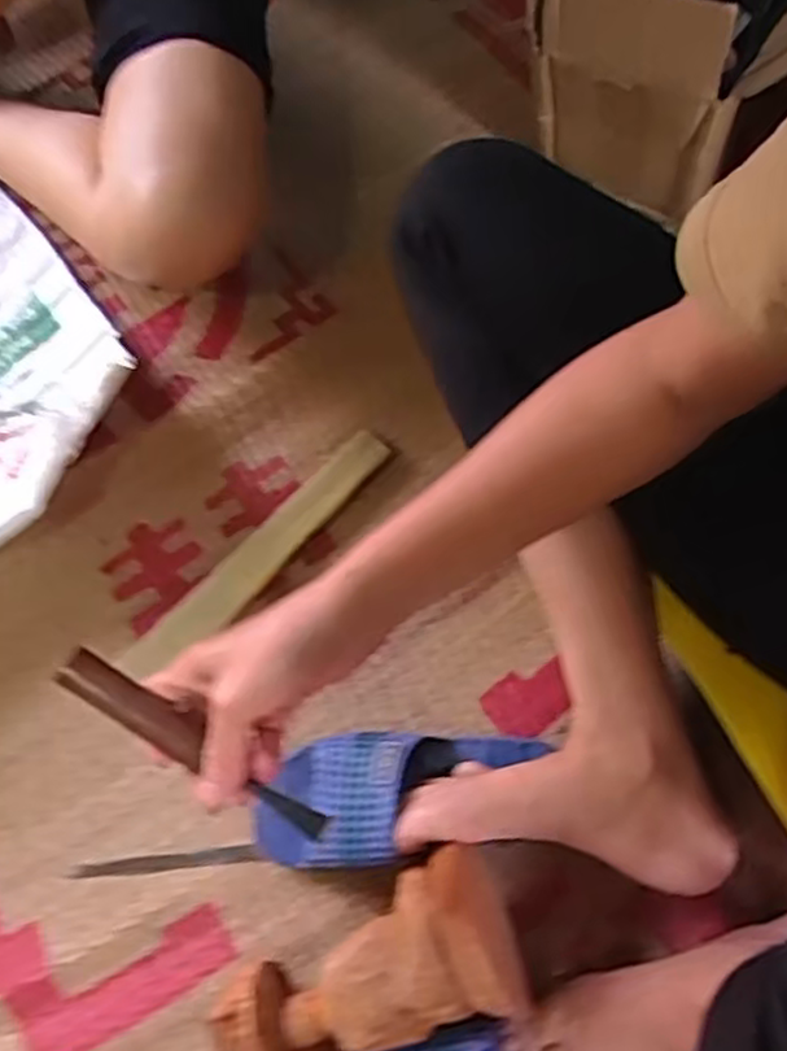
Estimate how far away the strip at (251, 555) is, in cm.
68.5
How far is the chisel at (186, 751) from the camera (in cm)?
46.8
